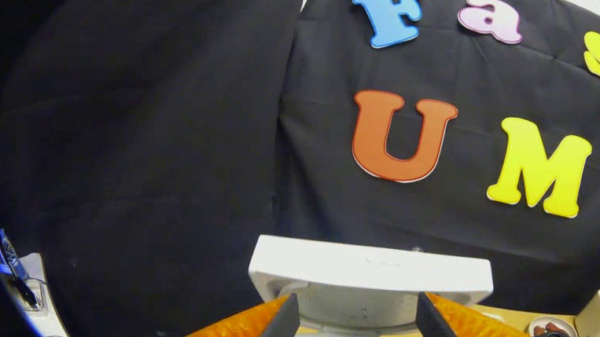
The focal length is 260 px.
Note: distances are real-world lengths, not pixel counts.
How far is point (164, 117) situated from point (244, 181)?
0.347 m

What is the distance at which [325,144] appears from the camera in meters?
0.803

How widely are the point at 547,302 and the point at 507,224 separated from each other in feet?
1.377

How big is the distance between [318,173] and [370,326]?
0.595 m

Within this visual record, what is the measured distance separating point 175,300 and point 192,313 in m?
0.092

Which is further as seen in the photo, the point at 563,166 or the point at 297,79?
the point at 297,79

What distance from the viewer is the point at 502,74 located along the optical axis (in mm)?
511

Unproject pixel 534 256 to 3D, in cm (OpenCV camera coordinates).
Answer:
(69.1, 29.9, 46.3)

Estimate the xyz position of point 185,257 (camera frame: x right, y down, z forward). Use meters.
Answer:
(-0.372, 0.289, 0.676)

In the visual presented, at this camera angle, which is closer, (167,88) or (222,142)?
(167,88)

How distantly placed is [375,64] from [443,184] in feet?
1.571

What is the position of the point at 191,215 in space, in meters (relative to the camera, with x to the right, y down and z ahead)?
(-0.328, 0.145, 0.684)

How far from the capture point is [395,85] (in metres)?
0.687

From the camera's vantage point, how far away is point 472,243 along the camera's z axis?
0.579 meters

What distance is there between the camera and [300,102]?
0.829 m

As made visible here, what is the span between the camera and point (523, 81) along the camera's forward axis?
0.476 m

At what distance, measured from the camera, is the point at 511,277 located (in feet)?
1.638

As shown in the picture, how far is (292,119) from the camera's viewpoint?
84.5cm

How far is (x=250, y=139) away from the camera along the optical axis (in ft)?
2.578

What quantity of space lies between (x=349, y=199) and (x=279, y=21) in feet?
2.421

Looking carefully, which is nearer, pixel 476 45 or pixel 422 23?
pixel 476 45
